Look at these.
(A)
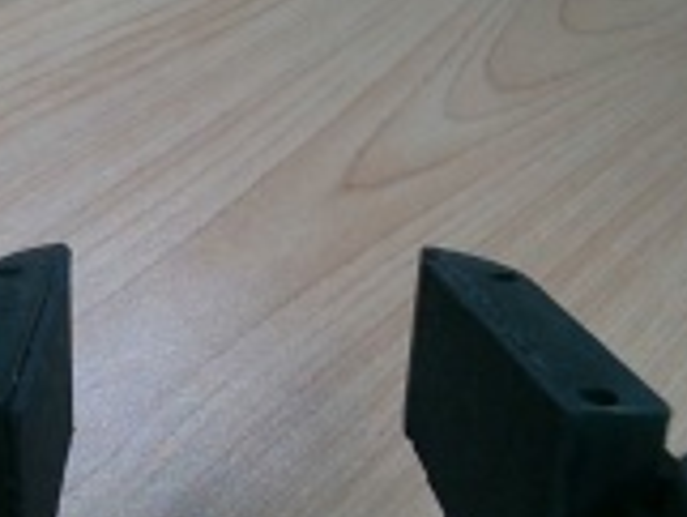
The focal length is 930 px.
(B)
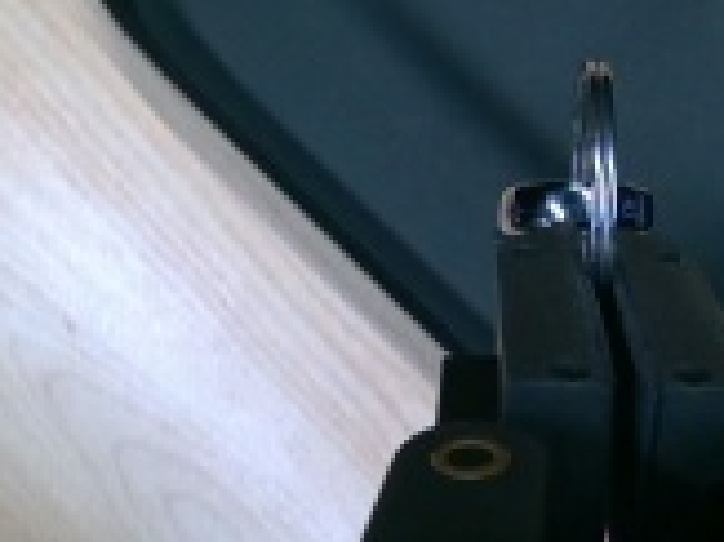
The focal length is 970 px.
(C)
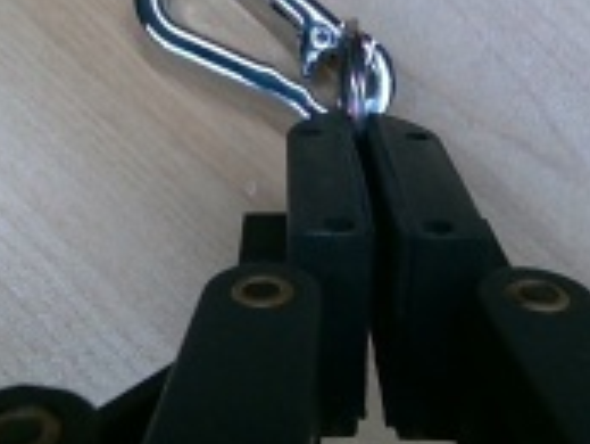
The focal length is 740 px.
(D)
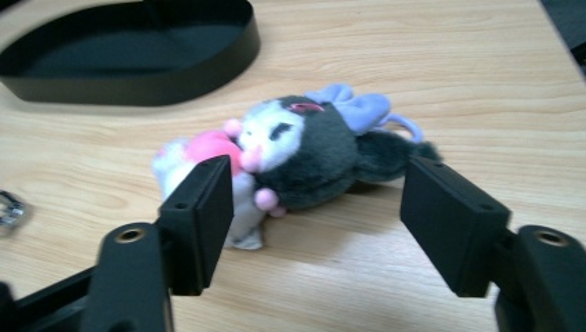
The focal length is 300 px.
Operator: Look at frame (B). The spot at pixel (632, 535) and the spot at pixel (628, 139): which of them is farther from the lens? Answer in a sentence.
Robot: Between the spot at pixel (628, 139) and the spot at pixel (632, 535), the one that lies farther from the camera is the spot at pixel (628, 139).
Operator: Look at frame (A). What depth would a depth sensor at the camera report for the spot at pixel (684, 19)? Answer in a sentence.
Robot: Relative to the camera, the spot at pixel (684, 19) sits at a depth of 228mm.
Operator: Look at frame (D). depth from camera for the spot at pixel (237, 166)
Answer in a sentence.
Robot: From the lens, the spot at pixel (237, 166) is about 133mm away.
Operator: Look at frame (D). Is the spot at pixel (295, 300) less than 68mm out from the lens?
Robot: No.
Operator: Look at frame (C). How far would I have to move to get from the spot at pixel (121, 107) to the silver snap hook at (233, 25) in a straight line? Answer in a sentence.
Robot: The distance from the spot at pixel (121, 107) to the silver snap hook at (233, 25) is 24mm.
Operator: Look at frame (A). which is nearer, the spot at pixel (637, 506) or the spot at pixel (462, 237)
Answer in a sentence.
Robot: Comparing the spot at pixel (637, 506) with the spot at pixel (462, 237), the nearer to the camera is the spot at pixel (637, 506).
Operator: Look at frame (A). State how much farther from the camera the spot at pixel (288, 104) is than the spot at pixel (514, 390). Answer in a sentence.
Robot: How much farther the spot at pixel (288, 104) is than the spot at pixel (514, 390) from the camera: 101mm.
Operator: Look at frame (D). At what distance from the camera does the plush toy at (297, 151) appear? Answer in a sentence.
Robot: The plush toy at (297, 151) appears at a camera distance of 136mm.
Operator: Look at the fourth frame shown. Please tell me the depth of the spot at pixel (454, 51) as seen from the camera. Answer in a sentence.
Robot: Looking through the camera, the spot at pixel (454, 51) is about 237mm away.
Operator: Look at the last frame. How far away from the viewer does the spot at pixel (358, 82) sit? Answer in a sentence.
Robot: The spot at pixel (358, 82) sits 233mm from the camera.
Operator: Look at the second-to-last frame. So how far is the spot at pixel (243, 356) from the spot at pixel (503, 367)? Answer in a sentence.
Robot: The spot at pixel (503, 367) lies at a distance from the spot at pixel (243, 356) of about 22mm.
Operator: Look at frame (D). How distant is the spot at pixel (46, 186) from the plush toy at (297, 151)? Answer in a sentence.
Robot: The estimated distance from the spot at pixel (46, 186) to the plush toy at (297, 151) is 201mm.
